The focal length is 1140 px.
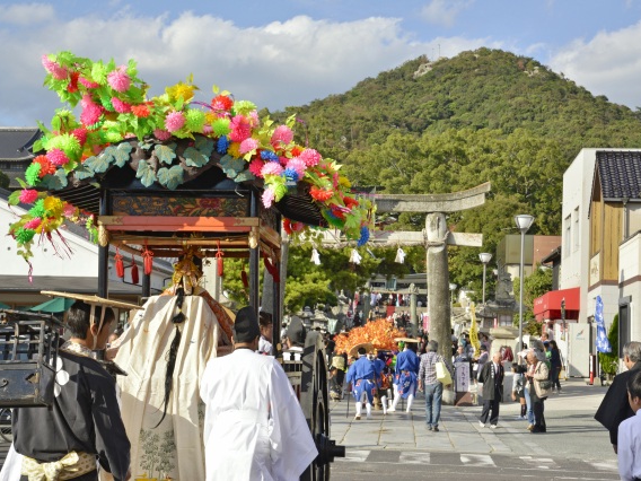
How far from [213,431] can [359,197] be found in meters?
4.34

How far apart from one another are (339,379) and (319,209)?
21724 mm

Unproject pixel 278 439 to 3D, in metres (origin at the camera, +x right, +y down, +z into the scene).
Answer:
(-0.28, 1.33, 7.62)

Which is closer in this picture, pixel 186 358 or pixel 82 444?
pixel 82 444

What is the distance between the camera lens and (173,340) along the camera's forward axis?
30.3 feet

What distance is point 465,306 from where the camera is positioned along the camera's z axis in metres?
75.5

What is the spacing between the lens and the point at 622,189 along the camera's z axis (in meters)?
39.5

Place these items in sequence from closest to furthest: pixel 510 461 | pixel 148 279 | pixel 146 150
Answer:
1. pixel 146 150
2. pixel 148 279
3. pixel 510 461

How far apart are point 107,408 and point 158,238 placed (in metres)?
4.18

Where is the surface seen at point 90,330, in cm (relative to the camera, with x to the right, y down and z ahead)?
(-147, 57, 731)

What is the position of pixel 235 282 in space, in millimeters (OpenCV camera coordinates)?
(-3516, 1746, 47167)

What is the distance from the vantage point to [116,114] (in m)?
9.93

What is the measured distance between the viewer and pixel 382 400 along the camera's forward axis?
2767cm

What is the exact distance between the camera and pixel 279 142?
402 inches

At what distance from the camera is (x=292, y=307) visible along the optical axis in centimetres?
4925

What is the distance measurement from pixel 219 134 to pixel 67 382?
3732 mm

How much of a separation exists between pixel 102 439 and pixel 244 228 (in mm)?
3888

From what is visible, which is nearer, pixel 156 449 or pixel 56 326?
pixel 56 326

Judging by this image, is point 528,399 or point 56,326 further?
point 528,399

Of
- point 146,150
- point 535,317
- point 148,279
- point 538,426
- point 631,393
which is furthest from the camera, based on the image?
point 535,317

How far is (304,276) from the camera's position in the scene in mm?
49471

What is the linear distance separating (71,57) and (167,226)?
5.66 feet

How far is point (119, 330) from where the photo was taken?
21433 mm
